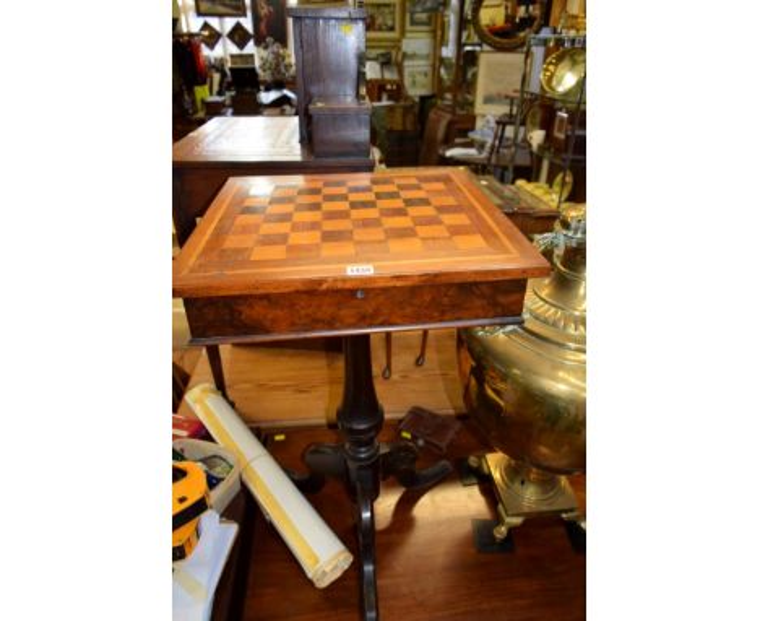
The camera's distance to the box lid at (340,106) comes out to 1.35 m.
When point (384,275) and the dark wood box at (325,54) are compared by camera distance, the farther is the dark wood box at (325,54).
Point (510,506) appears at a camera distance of 1.48 m.
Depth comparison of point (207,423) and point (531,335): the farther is point (207,423).
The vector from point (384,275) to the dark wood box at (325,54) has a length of 0.92 m.
